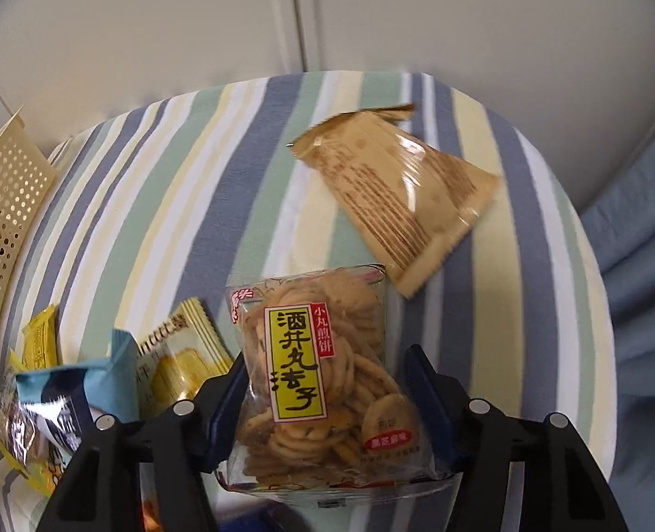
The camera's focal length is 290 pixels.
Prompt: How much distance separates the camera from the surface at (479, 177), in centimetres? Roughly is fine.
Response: 12 cm

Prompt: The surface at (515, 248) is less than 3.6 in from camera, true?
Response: nope

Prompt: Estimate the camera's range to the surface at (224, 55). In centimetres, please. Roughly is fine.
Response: 19 cm

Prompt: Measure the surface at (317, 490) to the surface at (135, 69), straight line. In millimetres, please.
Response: 339 mm

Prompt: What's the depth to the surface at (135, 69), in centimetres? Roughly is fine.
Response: 18 cm

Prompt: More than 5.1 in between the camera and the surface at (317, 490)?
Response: nope

